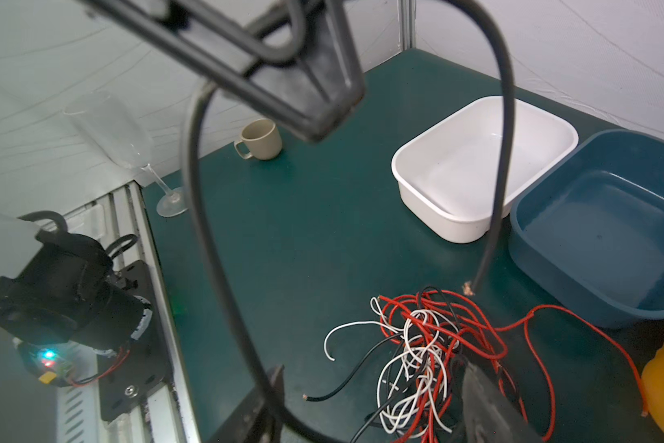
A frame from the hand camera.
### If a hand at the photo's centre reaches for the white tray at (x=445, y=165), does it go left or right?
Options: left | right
right

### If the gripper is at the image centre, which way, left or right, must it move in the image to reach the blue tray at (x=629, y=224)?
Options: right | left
right

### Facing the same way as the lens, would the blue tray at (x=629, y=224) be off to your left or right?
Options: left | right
right

